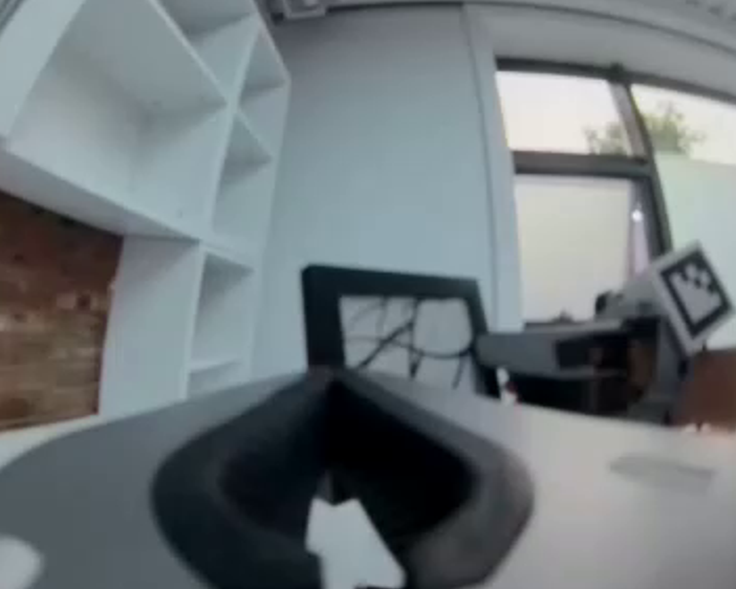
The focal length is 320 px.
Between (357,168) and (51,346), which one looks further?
(357,168)

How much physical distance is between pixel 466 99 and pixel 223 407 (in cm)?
153.6

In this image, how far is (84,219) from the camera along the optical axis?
465mm

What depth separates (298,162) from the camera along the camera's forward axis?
123.2cm

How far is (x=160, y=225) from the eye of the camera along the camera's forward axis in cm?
47.2

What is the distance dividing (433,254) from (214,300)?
0.773 meters

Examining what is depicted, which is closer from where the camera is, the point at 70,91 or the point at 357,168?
the point at 70,91

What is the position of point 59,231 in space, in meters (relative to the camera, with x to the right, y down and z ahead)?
(-0.644, -0.093, 0.479)

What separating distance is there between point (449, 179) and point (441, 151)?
0.426ft

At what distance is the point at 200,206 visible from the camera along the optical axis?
1.836ft

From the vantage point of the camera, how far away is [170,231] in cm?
51.6

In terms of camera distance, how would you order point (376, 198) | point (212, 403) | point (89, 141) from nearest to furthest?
point (212, 403) → point (89, 141) → point (376, 198)

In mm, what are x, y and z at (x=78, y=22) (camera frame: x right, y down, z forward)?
(-505, -445, 277)

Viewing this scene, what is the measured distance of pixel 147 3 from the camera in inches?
11.04

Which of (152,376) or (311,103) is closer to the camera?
(152,376)

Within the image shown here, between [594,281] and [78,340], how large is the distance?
207.2 centimetres

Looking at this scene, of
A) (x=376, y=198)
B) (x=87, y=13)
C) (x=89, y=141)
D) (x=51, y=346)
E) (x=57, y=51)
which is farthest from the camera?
(x=376, y=198)

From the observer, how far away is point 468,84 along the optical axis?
1.236 metres

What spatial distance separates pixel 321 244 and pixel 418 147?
1.872 feet

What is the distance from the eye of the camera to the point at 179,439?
59 millimetres

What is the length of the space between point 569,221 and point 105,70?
199.2 centimetres

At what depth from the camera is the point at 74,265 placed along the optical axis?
0.534 metres

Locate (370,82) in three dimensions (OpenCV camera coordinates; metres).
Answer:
(0.032, -0.977, 1.257)
